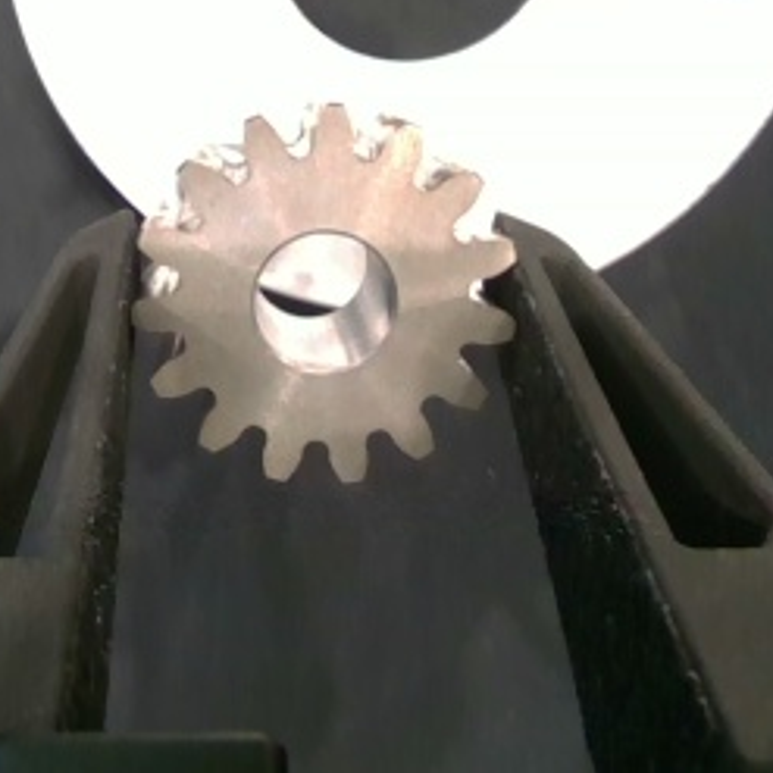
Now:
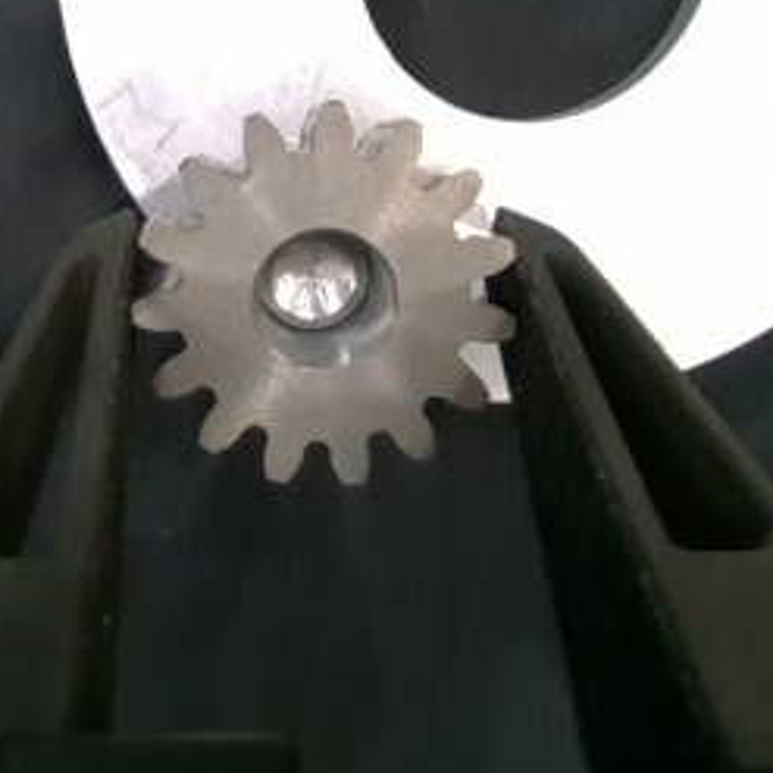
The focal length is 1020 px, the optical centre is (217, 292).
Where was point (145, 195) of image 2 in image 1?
[85, 135]
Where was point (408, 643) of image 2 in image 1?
[337, 543]
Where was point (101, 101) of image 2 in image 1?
[45, 54]
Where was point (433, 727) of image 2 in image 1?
[364, 623]
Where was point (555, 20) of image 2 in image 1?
out of view
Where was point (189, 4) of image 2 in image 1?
out of view
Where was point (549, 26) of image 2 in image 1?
out of view
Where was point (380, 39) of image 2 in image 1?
out of view
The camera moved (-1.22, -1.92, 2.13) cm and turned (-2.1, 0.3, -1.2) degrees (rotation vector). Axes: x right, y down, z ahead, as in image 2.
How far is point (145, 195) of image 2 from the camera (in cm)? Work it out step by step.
Match in image 1: (85, 135)
Lens distortion: small
Corrected for the turn = (85, 135) rotated by (2.1, -0.3, 1.2) degrees = (82, 94)
Shift in y = 94 − 195 = -101 px
Pixels from centre = 94 − 292 = -198 px
Depth = (focal length × move down − pixels from centre × move ahead) / shift = (1020 × (-1.92) − (-198) × 2.13) / (-101) = (-1958.4 − (-421.74)) / (-101) = -1536.66 / (-101) = 15.2 cm
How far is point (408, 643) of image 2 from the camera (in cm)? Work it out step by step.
Match in image 1: (337, 543)
Lens distortion: small
Corrected for the turn = (337, 543) rotated by (2.1, -0.3, 1.2) degrees = (326, 506)
Shift in y = 506 − 643 = -137 px
Pixels from centre = 506 − 292 = 214 px
Depth = (focal length × move down − pixels from centre × move ahead) / shift = (1020 × (-1.92) − 214 × 2.13) / (-137) = (-1958.4 − 455.82) / (-137) = -2414.22 / (-137) = 17.6 cm
